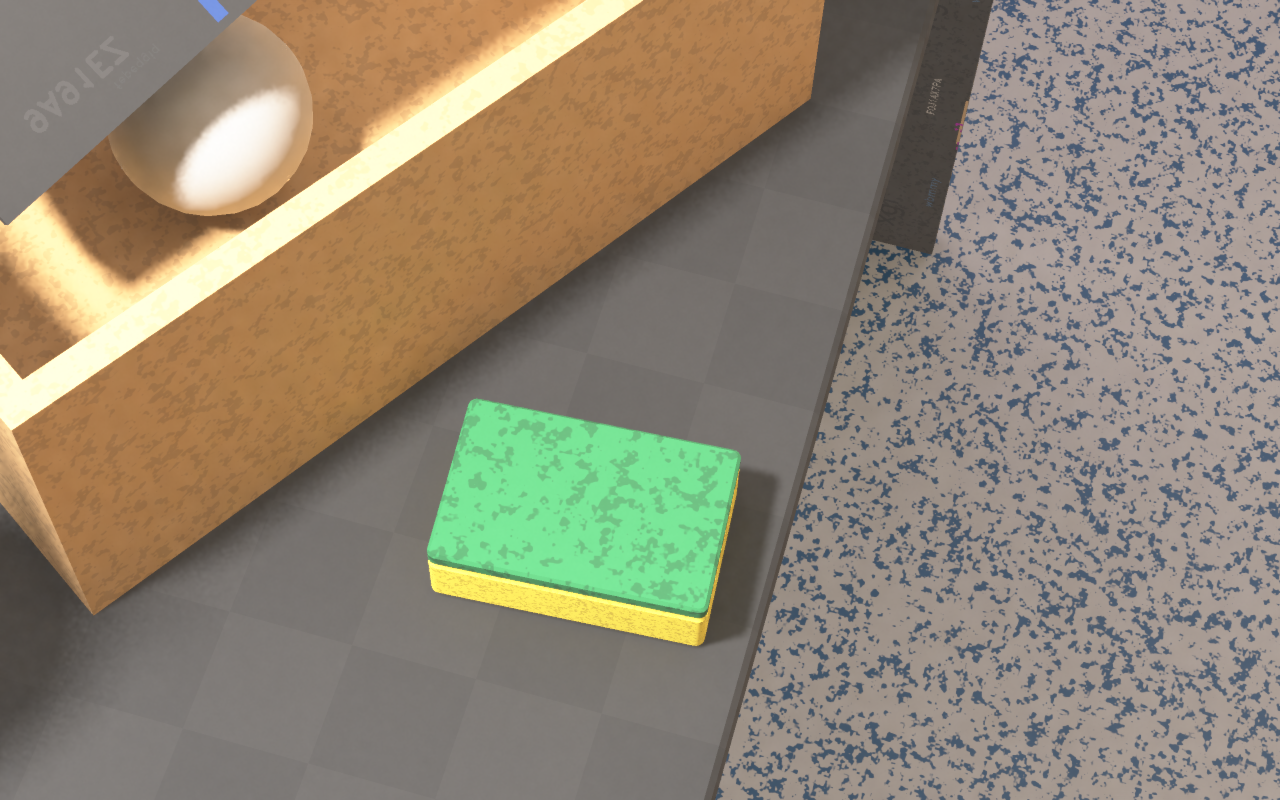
Work out whether pixel (1211, 578) or the ball located at (221, 126) is the more distant one.
=> Pixel (1211, 578)
Work out whether pixel (557, 12) or pixel (501, 690) is the more distant one.
=> Pixel (557, 12)
How far does the camera sit from the sponge located at (584, 521) (cm)?
=> Around 71.7 cm
How far back from the lens is pixel (646, 620) (cm)?
=> Around 71.7 cm
What is the distance between the sponge located at (584, 521) and the ball located at (221, 126), measured point to point (cm)?
=> Around 16.9 cm
does pixel (676, 149) sit further than 100 cm away from the lens
(Y/N)
=> N
